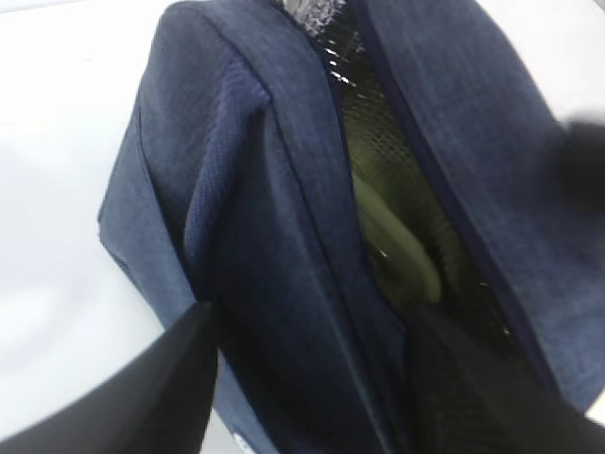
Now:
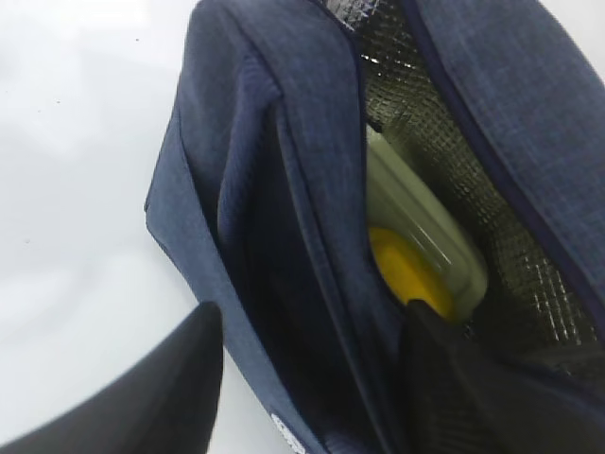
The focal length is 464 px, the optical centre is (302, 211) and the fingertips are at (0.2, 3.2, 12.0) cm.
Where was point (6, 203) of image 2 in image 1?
out of view
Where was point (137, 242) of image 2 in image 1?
[92, 260]
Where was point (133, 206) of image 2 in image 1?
[87, 224]
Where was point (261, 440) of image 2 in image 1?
out of view
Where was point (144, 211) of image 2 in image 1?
[97, 222]
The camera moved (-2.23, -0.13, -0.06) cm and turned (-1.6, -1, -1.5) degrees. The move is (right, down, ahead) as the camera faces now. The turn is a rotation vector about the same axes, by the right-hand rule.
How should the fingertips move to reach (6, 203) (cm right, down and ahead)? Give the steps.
Same point in image 1: out of view, so can't triangulate
Depth ≈ 23.3 cm
Right of the camera ≈ -14.7 cm
Down from the camera ≈ -0.4 cm
From the fingertips = (right, down, depth) − fingertips = (-14.7, -0.4, 23.3) − (0.2, 3.2, 12.0) = (-14.9, -3.6, 11.3) cm
Is that point where the fingertips would close? no
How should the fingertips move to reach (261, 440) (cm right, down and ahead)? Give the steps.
Same point in image 1: out of view, so can't triangulate
Depth ≈ 21.3 cm
Right of the camera = (x − centre x) × depth / focal length = (261 − 302) × 21.3 / 464 = -1.9 cm
Down from the camera = (y − centre y) × depth / focal length = (440 − 211) × 21.3 / 464 = 10.5 cm
From the fingertips = (right, down, depth) − fingertips = (-1.9, 10.5, 21.3) − (0.2, 3.2, 12.0) = (-2.1, 7.3, 9.3) cm
Is that point where the fingertips would close? no
